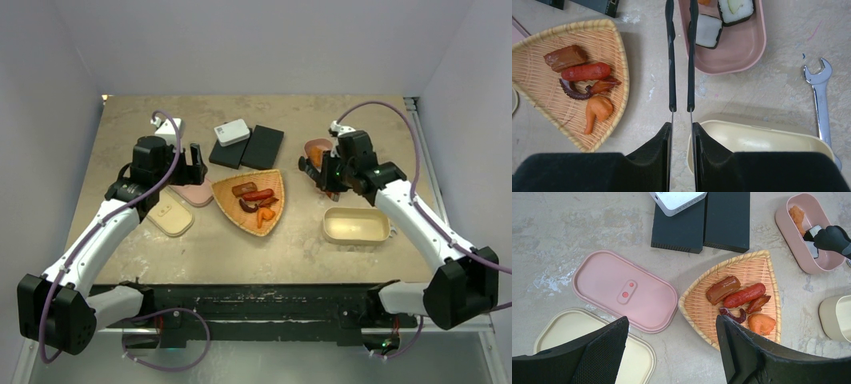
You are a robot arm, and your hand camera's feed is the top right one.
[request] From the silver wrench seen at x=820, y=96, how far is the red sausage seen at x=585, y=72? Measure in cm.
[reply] 35.6cm
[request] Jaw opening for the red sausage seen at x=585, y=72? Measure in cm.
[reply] 2.5cm
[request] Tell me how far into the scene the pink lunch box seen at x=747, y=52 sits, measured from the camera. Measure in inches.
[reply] 9.9in
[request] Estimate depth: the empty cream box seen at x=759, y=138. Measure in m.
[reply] 0.271m
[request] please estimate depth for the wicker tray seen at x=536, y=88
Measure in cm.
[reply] 31.2cm
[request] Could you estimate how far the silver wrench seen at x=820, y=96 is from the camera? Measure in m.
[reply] 0.242m
